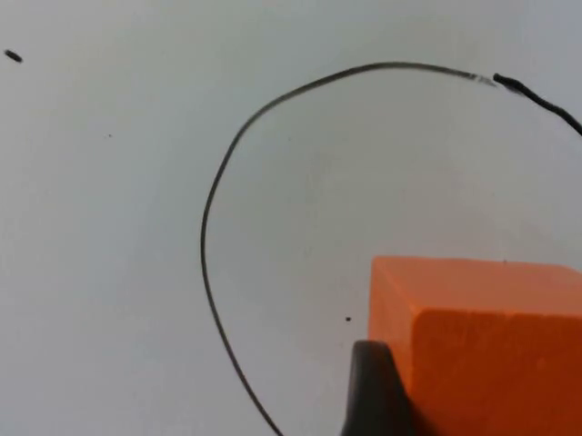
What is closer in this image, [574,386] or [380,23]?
[574,386]

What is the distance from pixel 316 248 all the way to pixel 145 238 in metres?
0.05

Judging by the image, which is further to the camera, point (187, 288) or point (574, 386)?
point (187, 288)

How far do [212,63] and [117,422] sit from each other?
11.7 cm

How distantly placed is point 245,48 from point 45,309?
103mm

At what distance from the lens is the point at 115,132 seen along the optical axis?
0.17 m

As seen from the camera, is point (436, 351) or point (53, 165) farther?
point (53, 165)

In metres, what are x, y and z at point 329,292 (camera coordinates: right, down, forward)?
(0.012, 0.018, 0.167)

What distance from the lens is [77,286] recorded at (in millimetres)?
176

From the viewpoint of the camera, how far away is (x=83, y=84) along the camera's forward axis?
17.1 centimetres

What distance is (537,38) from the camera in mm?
158

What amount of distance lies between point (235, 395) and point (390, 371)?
0.281 feet

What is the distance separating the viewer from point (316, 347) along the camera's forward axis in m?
0.17

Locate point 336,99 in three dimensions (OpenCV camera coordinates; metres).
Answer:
(0.014, -0.040, 0.163)

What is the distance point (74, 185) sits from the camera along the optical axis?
0.17m

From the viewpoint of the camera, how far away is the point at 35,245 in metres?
0.18

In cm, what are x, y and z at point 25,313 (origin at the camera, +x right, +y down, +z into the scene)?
(-8.5, 2.6, 17.9)

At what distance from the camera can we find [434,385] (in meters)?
0.09

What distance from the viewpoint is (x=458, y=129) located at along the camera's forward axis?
0.527 feet

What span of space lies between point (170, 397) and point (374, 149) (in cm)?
10.0

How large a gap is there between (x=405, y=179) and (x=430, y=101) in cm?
2.3
